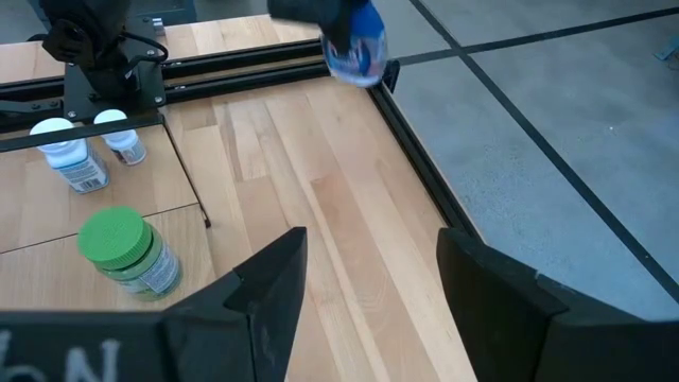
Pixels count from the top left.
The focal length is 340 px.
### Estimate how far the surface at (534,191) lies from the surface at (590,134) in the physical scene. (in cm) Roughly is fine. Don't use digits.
Fifty-nine centimetres.

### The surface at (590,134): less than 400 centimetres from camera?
Yes.

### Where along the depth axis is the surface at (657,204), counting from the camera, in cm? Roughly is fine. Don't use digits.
One hundred fifty-eight centimetres.

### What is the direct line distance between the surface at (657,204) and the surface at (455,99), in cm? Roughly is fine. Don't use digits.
One hundred five centimetres.

